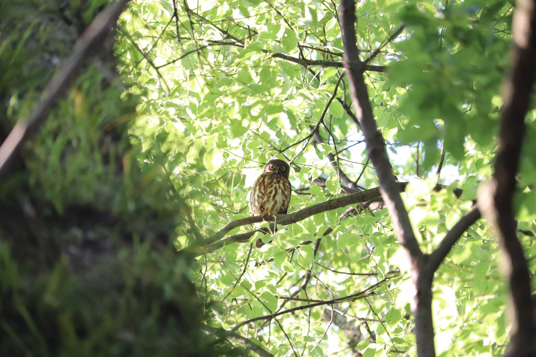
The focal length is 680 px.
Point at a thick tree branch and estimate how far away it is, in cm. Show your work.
Pixel: (290, 218)
Endpoints: (179, 250), (458, 188)
Size in the image = √((458 - 179)² + (250 - 188)²) = 286 px
True size ≈ 92.3 cm
Distance from the camera = focal length · true size / size in the image = 680 · 92.3 / 286 = 219.5 cm
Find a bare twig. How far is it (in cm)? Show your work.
Pixel: (320, 303)
Endpoints: (231, 329), (398, 274)
Size in the image = √((398 - 231)² + (329 - 274)²) = 176 px
True size ≈ 58.4 cm
Distance from the camera = focal length · true size / size in the image = 680 · 58.4 / 176 = 225.6 cm
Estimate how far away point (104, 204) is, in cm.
129.5
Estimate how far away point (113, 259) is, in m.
1.274
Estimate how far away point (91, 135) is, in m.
1.321
